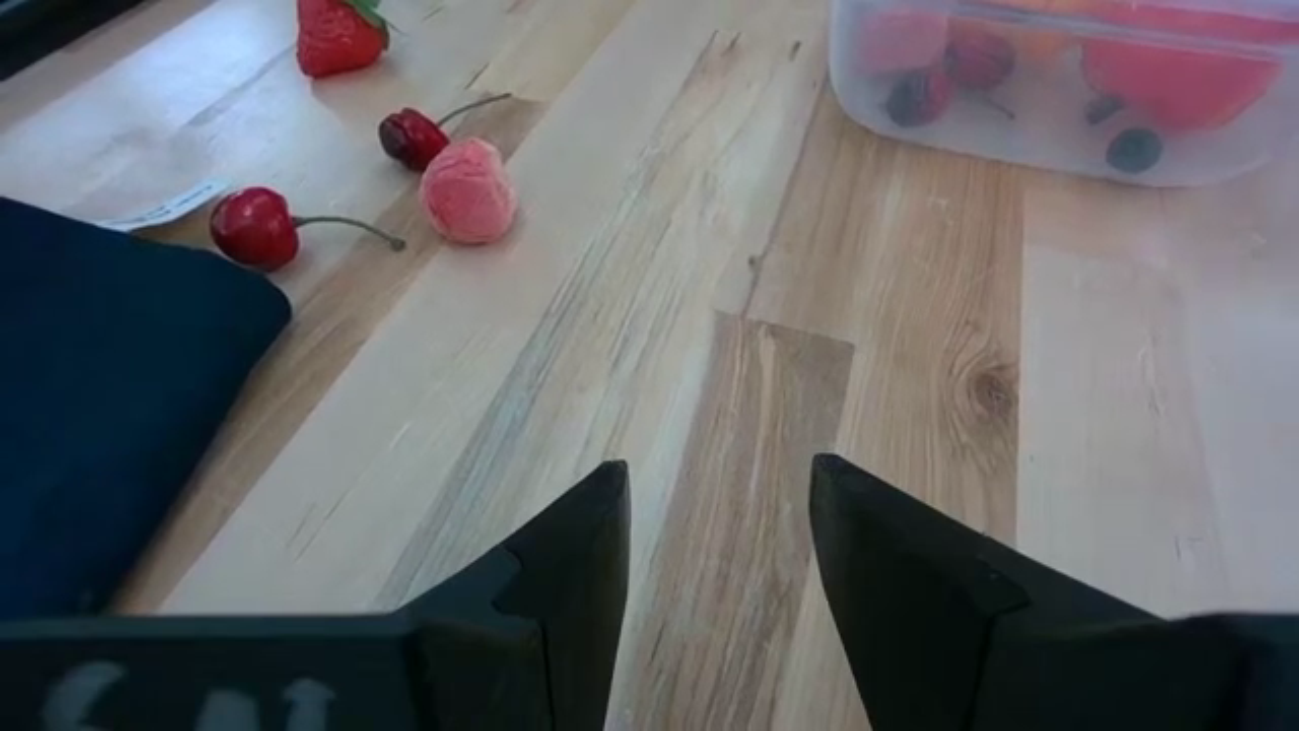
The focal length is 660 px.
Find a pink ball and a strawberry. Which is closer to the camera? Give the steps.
Pink ball: at (467, 191), depth ≈ 19.6 cm
Strawberry: at (327, 39), depth ≈ 25.9 cm
Depths: 19.6 < 25.9
Answer: pink ball
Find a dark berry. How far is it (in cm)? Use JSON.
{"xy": [1133, 151], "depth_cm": 21.7}
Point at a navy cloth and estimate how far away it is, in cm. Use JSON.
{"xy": [143, 325], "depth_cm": 16.7}
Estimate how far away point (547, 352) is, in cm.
18.3
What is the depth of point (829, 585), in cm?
9.7
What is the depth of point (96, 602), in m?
0.136
